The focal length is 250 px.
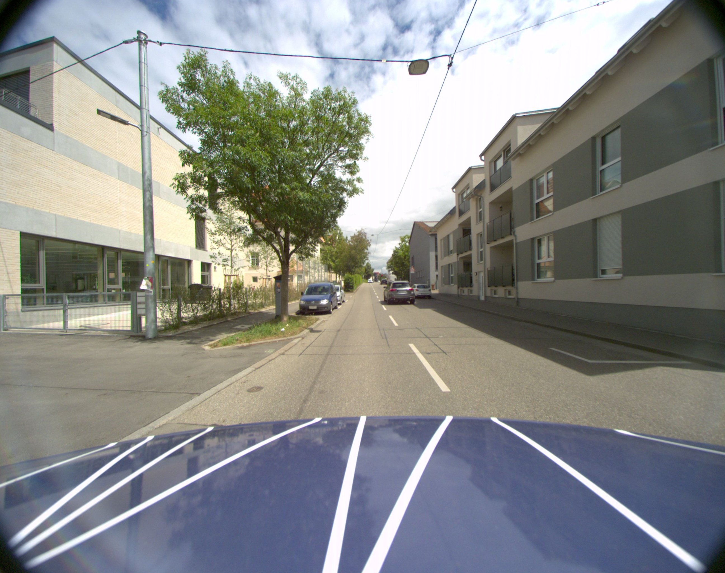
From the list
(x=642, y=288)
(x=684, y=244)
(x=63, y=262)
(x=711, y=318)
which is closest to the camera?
(x=711, y=318)

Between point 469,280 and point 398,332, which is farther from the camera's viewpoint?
point 469,280

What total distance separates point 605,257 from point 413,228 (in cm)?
4744

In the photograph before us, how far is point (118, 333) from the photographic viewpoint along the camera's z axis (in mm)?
8568

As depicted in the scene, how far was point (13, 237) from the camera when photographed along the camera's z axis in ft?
30.3

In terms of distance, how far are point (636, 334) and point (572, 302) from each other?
2693 mm

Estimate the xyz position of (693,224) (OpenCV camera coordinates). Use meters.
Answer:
(8.08, -1.58, 6.24)

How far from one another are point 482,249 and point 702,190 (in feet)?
40.9

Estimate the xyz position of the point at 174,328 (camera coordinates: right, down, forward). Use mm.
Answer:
(-6037, 1261, 8124)

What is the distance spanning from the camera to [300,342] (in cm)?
754

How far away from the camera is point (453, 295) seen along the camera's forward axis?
962 inches

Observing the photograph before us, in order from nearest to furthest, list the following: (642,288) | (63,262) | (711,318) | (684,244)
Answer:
(711,318), (684,244), (642,288), (63,262)

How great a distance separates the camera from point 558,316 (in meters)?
10.7

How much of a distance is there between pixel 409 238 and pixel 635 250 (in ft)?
212

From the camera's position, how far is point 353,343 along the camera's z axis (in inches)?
293

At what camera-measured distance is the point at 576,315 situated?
9.89 meters

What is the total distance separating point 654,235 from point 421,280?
4074cm

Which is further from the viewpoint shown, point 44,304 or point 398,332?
point 44,304

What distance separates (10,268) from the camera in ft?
30.0

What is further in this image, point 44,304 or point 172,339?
point 44,304

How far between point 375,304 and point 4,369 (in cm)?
1721

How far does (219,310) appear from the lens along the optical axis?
35.2 feet

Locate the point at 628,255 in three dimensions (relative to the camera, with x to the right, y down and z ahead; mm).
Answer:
(8107, -1030, 7818)
